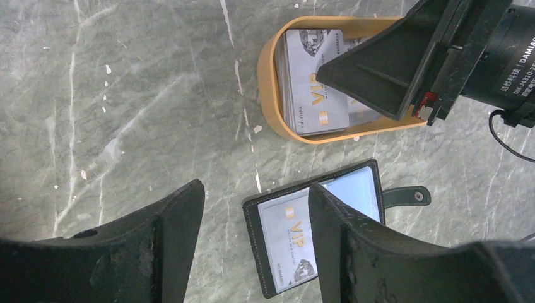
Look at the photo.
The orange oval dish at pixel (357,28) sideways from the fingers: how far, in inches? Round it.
Right: 3 in.

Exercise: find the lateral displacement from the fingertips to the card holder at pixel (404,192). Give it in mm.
Right: 159 mm.

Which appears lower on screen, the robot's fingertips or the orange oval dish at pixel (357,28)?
The robot's fingertips.

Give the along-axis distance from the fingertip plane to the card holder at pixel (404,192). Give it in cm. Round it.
8 cm.

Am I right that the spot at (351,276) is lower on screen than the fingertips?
Yes.

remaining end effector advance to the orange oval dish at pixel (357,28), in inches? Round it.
6 in.

